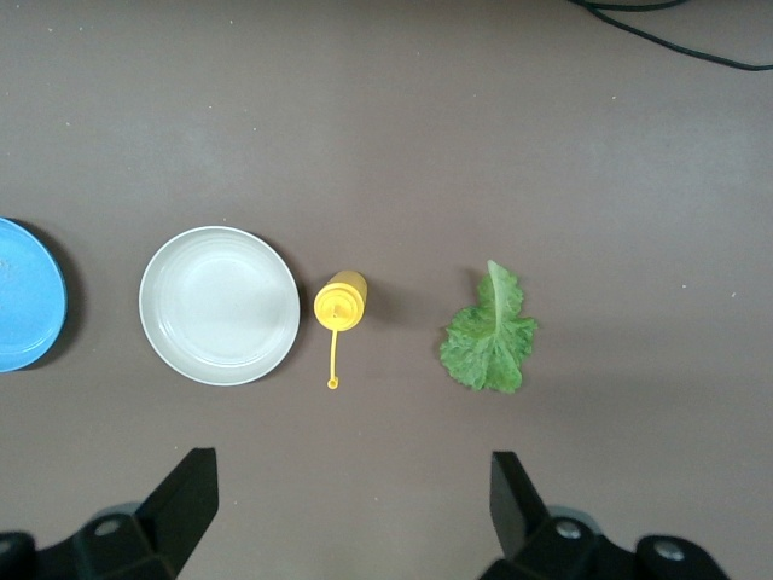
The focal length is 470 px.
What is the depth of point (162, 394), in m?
0.61
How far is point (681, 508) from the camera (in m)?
0.63
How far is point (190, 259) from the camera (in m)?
0.58
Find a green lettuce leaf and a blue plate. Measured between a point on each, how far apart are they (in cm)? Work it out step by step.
Green lettuce leaf: pixel (487, 344), depth ~ 57.8 cm
Blue plate: pixel (33, 295), depth ~ 57.9 cm
Gap in the image plane ~ 57.0 cm
Depth gap = 57.9 - 57.8 = 0.1 cm
Total distance = sqrt(gap in the image plane**2 + depth gap**2) = sqrt(57.0**2 + 0.1**2) = 57.0 cm
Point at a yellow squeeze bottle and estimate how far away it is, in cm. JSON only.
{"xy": [339, 302], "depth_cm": 43.9}
